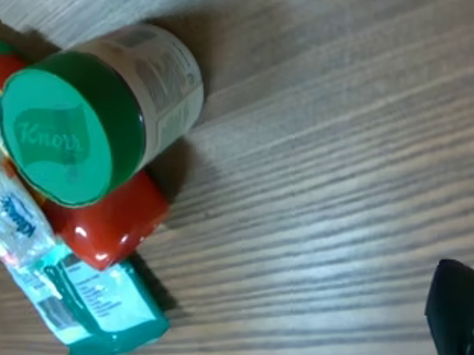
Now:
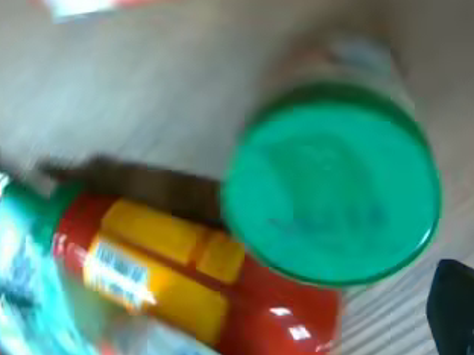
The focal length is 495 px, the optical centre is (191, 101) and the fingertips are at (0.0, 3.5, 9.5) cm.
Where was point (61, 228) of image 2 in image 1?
out of view
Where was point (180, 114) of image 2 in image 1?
[96, 17]
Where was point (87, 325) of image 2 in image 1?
out of view
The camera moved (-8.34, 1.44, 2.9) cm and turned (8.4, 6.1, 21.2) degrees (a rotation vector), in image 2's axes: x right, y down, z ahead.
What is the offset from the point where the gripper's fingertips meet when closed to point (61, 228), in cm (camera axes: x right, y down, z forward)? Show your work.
Same point in image 1: out of view, so can't triangulate
Estimated depth ~ 24.4 cm
Right of the camera = (x - centre x) * depth / focal length = (61 - 191) * 24.4 / 495 = -6.4 cm
Down from the camera = (y - centre y) * depth / focal length = (228 - 101) * 24.4 / 495 = 6.3 cm
From the fingertips = (right, down, depth) - fingertips = (-6.4, 6.3, 24.4) - (0.0, 3.5, 9.5) = (-6.4, 2.8, 14.9) cm
Would the fingertips close on that exact spot? no
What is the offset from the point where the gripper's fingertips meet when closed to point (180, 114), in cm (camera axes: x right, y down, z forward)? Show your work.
Same point in image 1: (96, 17)
Lens distortion: small
Without the rotation = (96, 17) rotated by (-8.4, -6.1, -21.2) degrees = (31, 138)
Shift in x = 31 - 180 = -149 px
Pixels from centre = 31 - 191 = -160 px
Depth = (focal length * move right - pixels from centre * move ahead) / shift = (495 * (-8.34) - (-160) * 2.9) / (-149) = (-4128.3 - (-464)) / (-149) = -3664.3 / (-149) = 24.6 cm
Right of the camera = (x - centre x) * depth / focal length = (180 - 191) * 24.6 / 495 = -0.5 cm
Down from the camera = (y - centre y) * depth / focal length = (114 - 101) * 24.6 / 495 = 0.6 cm
From the fingertips = (right, down, depth) - fingertips = (-0.5, 0.6, 24.6) - (0.0, 3.5, 9.5) = (-0.5, -2.9, 15.1) cm
Would the fingertips close on that exact spot? no
